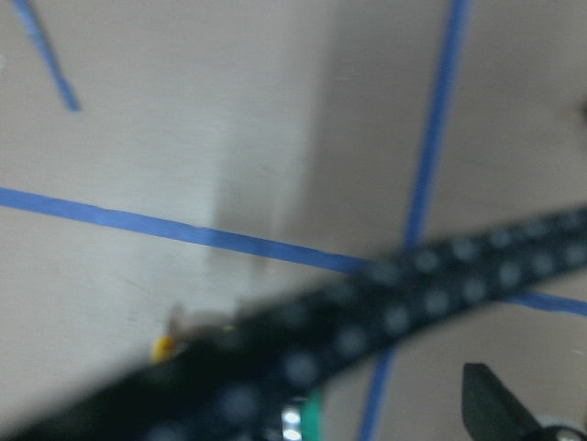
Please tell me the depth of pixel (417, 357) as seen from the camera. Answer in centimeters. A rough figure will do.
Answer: approx. 26 centimeters
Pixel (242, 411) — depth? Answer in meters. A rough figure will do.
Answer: approx. 0.15 meters
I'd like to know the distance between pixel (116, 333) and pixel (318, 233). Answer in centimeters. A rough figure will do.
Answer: approx. 13 centimeters
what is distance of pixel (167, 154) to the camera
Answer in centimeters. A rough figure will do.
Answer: approx. 23 centimeters
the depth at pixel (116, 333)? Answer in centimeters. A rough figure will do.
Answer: approx. 25 centimeters
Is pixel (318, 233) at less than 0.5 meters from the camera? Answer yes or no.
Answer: yes
